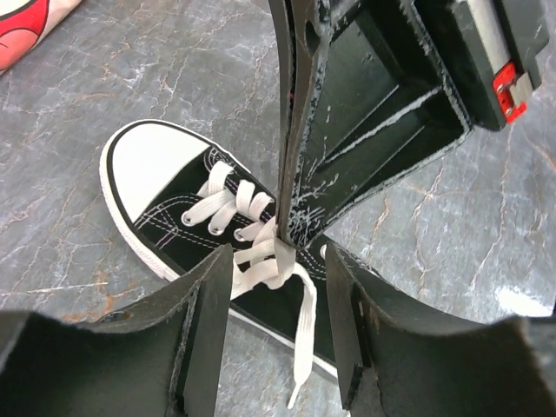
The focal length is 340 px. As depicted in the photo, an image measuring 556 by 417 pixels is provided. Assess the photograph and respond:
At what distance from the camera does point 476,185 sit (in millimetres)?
317

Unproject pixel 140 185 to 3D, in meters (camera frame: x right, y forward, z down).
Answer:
(-0.088, 0.208, -0.015)

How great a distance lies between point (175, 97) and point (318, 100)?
0.21m

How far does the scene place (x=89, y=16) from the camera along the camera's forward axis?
29.3 cm

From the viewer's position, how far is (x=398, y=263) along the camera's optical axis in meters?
0.27

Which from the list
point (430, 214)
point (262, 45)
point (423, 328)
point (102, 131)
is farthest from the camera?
point (262, 45)

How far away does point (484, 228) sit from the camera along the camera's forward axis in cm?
30.1

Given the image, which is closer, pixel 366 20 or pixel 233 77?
pixel 366 20

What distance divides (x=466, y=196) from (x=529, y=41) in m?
0.24

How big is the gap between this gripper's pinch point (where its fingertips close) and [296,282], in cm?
6.8

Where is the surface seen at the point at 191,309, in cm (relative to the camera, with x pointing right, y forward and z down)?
(-2.3, 8.3, 2.4)

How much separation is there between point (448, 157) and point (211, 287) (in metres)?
0.29

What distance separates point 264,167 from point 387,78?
0.17 m

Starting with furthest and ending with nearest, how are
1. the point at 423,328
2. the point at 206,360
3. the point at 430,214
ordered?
the point at 430,214 → the point at 206,360 → the point at 423,328

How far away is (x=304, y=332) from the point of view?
0.665 ft

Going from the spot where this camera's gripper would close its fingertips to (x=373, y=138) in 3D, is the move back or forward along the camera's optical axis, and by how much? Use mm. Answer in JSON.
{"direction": "back", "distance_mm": 22}

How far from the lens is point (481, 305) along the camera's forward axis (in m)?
0.27

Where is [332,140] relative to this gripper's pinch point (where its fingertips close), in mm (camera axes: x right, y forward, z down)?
(19, -26, -44)

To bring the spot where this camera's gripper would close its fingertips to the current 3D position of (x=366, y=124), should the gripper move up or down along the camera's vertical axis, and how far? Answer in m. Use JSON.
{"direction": "up", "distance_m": 0.049}

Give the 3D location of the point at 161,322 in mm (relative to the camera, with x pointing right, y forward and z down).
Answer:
(-24, 68, 23)

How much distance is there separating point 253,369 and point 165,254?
0.09m

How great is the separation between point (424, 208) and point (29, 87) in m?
0.33

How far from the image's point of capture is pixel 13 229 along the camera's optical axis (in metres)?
0.22

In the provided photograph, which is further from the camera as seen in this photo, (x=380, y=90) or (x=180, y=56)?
(x=180, y=56)

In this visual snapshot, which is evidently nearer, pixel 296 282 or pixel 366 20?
pixel 366 20

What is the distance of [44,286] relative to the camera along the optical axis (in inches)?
8.42

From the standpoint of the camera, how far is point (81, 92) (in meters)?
0.27
